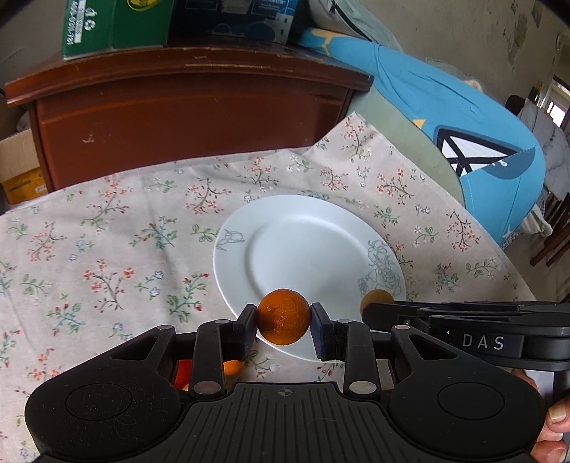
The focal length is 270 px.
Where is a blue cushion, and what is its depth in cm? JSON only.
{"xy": [463, 125], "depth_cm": 25.5}
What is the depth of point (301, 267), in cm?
26.9
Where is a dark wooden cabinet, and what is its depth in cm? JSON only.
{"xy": [185, 118], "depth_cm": 27.9}
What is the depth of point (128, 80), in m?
0.20
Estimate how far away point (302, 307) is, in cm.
14.0
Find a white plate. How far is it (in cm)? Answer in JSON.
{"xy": [310, 249], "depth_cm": 28.7}
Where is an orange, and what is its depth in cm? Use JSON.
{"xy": [284, 317], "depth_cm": 13.5}
